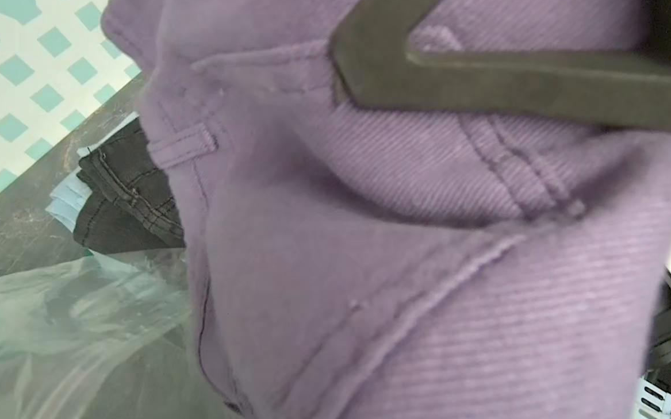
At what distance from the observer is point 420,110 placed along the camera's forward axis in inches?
2.63

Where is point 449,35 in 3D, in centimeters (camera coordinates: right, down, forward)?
(2.0, -2.8, 6.3)

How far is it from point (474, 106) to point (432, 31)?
0.014 meters

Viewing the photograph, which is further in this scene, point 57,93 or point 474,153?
point 57,93

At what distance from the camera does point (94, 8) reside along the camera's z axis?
2.148 ft

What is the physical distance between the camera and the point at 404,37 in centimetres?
6.4

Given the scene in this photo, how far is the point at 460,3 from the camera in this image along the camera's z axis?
0.201 feet

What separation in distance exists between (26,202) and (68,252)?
0.118m

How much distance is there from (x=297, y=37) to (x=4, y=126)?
2.366 feet

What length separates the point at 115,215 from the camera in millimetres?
376

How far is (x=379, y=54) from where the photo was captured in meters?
0.066

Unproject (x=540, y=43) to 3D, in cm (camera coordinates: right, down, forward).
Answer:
(3.5, -2.7, 6.1)

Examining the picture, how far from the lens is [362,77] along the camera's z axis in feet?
0.228

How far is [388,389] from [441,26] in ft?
0.188

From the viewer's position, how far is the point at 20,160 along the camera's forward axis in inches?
26.48

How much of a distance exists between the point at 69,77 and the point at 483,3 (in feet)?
2.484

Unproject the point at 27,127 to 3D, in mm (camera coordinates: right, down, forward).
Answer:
(-441, -115, 660)

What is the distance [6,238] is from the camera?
0.597 m
